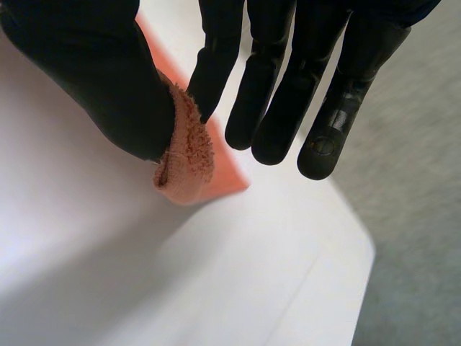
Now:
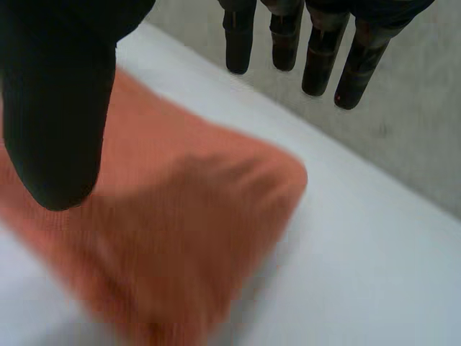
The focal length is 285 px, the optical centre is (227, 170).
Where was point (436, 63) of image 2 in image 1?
[339, 48]
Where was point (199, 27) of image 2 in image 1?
out of view
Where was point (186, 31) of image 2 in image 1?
out of view
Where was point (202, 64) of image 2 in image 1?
out of view
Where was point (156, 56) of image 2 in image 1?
out of view
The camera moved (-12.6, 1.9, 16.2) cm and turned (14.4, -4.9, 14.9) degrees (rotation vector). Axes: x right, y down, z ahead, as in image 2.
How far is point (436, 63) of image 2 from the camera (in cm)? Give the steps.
In image 1: (339, 48)
Lens distortion: small
Without the rotation = (339, 48) rotated by (-14.4, 4.9, -14.9) degrees = (332, 97)
Disparity in x = 332 - 436 = -104 px
Pixels from centre = 332 - 227 = 105 px
Depth = (focal length * move right - pixels from centre * move ahead) / disparity = (285 * (-12.6) - 105 * 16.2) / (-104) = (-3591 - 1701) / (-104) = -5292 / (-104) = 50.9 cm
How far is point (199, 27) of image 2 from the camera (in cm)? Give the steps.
In image 1: out of view, so can't triangulate
Depth ≈ 74.9 cm
